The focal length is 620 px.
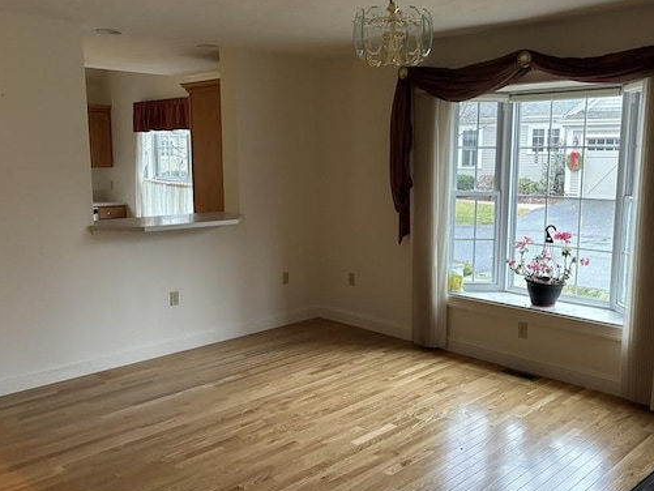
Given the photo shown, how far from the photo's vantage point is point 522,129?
441 centimetres

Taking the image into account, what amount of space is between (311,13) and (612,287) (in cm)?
260

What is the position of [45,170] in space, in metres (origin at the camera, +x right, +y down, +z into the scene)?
(-1.75, -0.47, 3.93)

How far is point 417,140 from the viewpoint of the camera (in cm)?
456

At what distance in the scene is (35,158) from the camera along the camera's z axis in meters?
3.89

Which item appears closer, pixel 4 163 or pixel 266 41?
pixel 4 163

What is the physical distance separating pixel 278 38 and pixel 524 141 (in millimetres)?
1898

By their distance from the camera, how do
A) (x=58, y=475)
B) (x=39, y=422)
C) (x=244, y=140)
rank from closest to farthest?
(x=58, y=475), (x=39, y=422), (x=244, y=140)

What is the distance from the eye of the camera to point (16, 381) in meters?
3.93

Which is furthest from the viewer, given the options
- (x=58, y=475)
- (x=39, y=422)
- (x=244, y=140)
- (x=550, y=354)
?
(x=244, y=140)

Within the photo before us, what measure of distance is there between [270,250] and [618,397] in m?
2.88

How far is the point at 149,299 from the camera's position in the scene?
179 inches

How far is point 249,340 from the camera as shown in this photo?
197 inches

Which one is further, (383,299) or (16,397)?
(383,299)

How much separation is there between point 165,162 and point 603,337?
5667 millimetres

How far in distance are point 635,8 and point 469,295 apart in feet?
7.10

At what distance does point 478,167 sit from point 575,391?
1.72 metres

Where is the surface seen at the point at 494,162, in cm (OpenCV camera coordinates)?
(123, -61, 452)

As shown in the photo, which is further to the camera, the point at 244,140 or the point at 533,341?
the point at 244,140

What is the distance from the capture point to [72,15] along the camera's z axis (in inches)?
147

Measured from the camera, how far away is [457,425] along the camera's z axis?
11.1 ft

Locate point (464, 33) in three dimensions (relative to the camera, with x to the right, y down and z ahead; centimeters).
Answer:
(94, -146, 423)

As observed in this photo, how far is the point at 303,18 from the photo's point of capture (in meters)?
3.75
